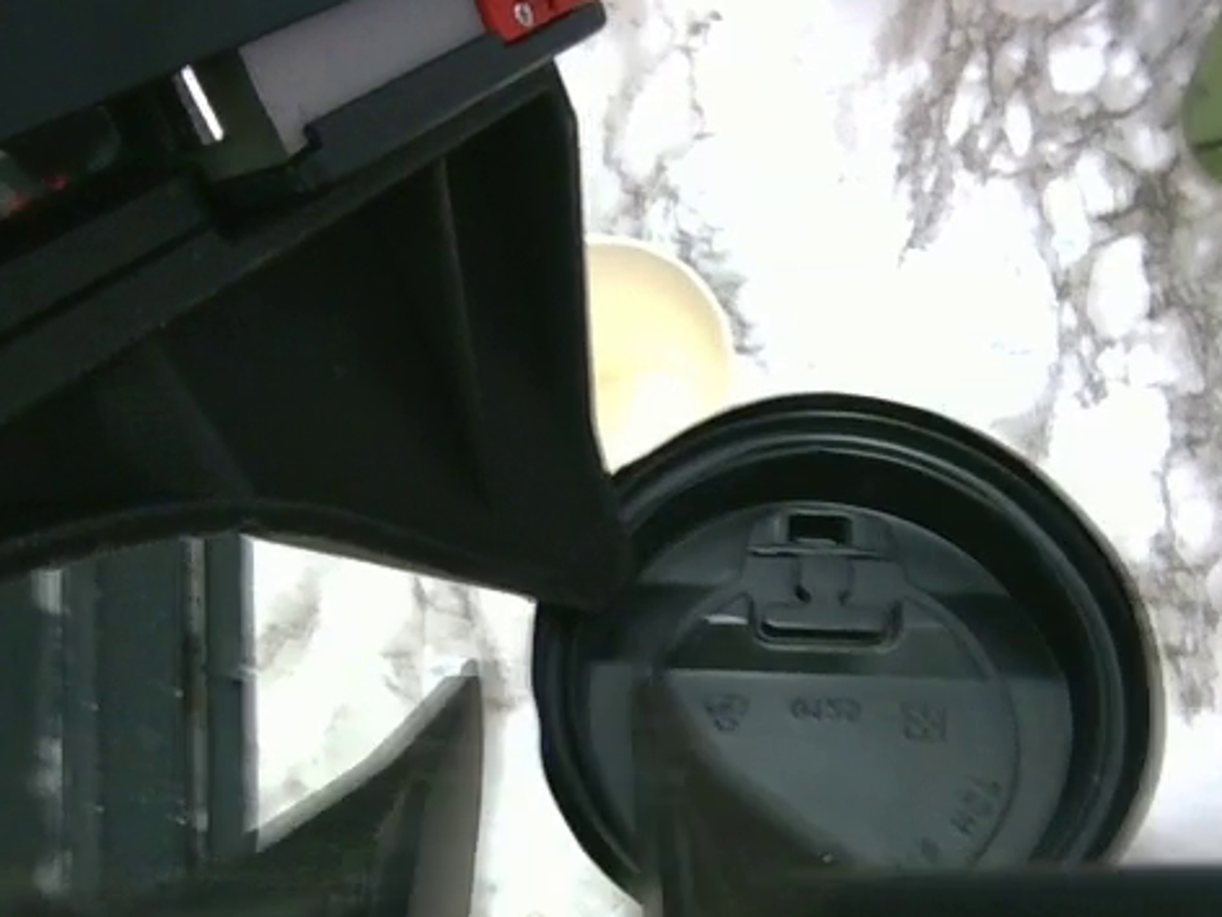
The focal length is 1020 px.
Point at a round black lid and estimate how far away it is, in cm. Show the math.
Location: (897, 646)
Edges: (535, 650), (1142, 618)
Size in the image = √((1142 − 535)² + (650 − 618)²) = 608 px
True size ≈ 9.3 cm
Distance = focal length × true size / size in the image = 1020 × 9.3 / 608 = 15.6 cm
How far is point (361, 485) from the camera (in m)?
0.118
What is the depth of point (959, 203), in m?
0.403
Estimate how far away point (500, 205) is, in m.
0.130
